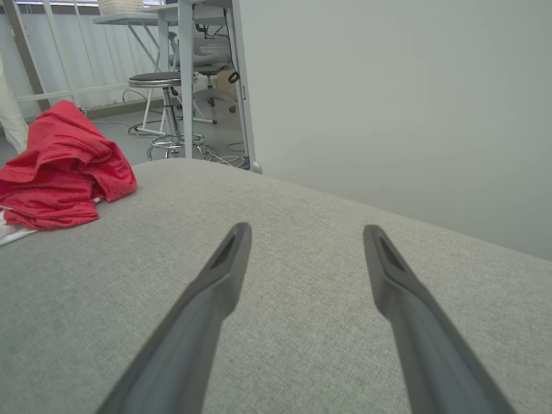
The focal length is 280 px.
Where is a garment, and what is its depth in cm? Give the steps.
Position in the image: (71, 168)
Edges: (18, 155), (88, 221)
Size in pixels = sqrt((88 - 18)**2 + (221 - 155)**2) = 96 px
True size ~ 11.7 cm
Distance = focal length * true size / size in pixels = 280 * 11.7 / 96 = 34.1 cm
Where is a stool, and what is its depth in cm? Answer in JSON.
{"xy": [161, 79], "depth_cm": 123.8}
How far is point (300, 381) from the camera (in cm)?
16.6
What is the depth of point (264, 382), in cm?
16.7
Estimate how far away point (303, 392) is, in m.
0.161
